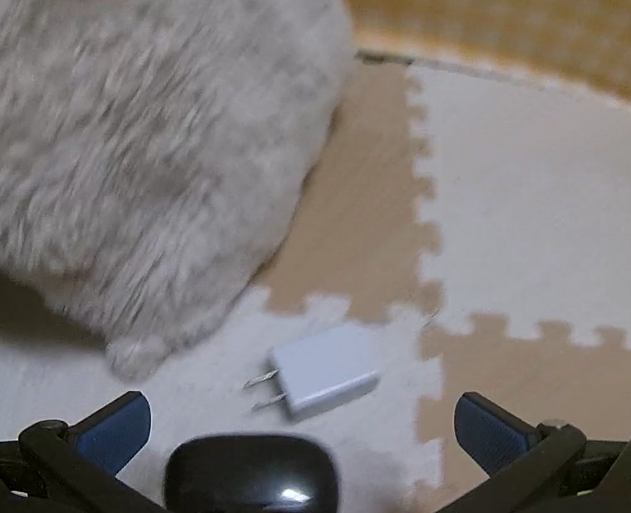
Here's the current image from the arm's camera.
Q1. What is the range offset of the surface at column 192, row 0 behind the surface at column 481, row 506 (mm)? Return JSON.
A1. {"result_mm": 101}

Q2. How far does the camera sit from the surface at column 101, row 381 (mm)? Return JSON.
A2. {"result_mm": 227}

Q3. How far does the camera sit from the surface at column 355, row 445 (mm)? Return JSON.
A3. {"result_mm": 217}

